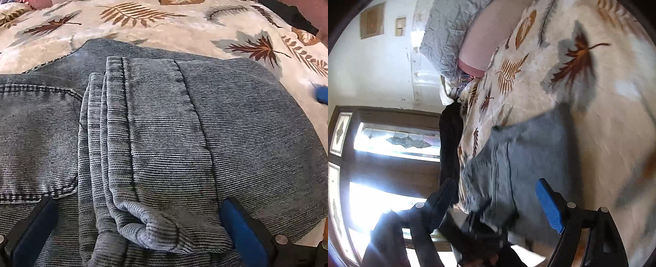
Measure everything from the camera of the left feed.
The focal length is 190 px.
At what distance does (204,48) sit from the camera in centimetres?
25.3

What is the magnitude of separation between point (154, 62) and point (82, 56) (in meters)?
0.082

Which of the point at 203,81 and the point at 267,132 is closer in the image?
the point at 267,132

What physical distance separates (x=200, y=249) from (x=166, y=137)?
75mm

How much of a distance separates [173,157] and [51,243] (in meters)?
0.090

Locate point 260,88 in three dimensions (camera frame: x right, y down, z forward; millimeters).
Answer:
(101, -47, 179)

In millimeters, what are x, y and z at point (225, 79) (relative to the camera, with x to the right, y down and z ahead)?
(61, -52, 177)

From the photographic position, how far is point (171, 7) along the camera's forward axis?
1.184 ft

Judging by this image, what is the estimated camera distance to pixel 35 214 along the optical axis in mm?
74

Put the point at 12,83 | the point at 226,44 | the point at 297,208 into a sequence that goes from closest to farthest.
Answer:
the point at 297,208 → the point at 12,83 → the point at 226,44

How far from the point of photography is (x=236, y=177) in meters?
0.121

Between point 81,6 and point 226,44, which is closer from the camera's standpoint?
point 226,44

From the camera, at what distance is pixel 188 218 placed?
0.097m

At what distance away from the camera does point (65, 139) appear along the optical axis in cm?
12.3

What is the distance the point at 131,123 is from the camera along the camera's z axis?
13.1cm

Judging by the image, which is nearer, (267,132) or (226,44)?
(267,132)

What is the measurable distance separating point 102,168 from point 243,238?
0.290 ft

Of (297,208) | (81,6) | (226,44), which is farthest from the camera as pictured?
(81,6)

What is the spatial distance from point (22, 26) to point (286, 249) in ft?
1.820

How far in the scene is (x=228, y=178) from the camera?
4.72 inches

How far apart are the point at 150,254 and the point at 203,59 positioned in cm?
19.3

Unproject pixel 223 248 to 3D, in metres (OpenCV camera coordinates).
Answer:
(0.035, 0.062, 0.088)

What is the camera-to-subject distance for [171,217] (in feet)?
0.307
